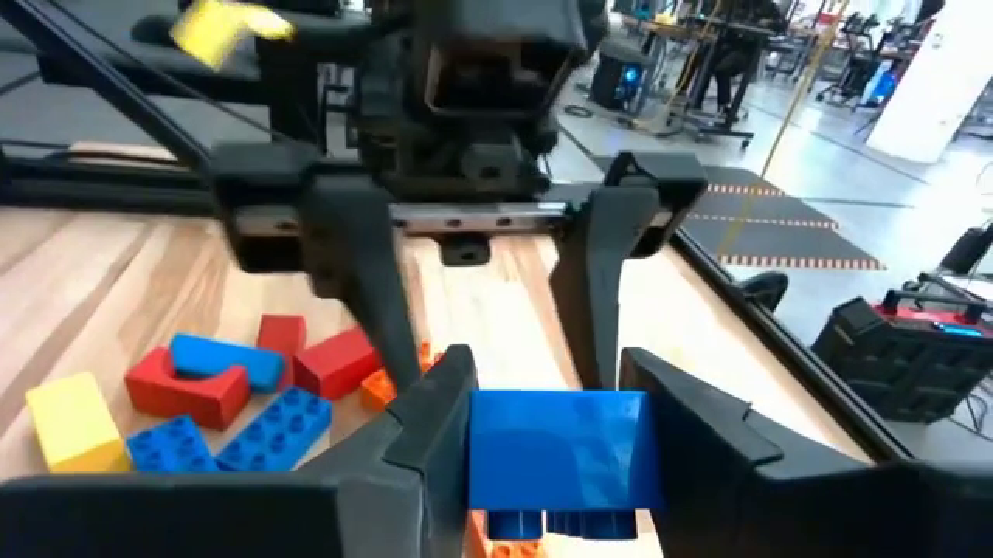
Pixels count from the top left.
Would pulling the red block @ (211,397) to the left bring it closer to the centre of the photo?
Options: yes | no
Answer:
no
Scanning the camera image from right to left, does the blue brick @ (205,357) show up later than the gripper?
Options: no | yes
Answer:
yes
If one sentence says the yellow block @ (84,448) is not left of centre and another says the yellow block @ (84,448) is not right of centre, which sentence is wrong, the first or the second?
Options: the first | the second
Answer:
the first
